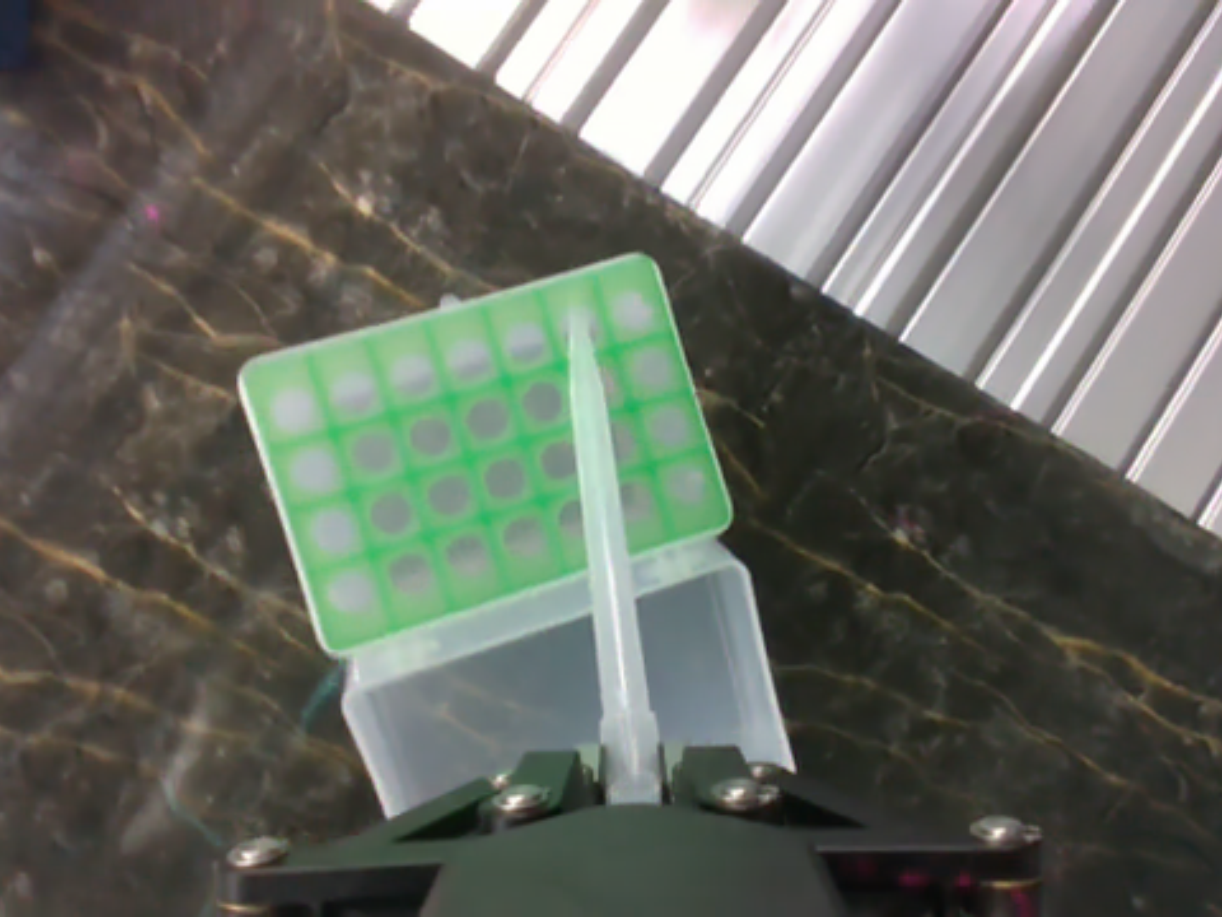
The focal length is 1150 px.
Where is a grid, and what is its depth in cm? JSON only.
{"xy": [408, 411], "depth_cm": 32.0}
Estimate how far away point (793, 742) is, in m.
0.474
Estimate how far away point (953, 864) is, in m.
0.123
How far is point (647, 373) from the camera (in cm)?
31.8
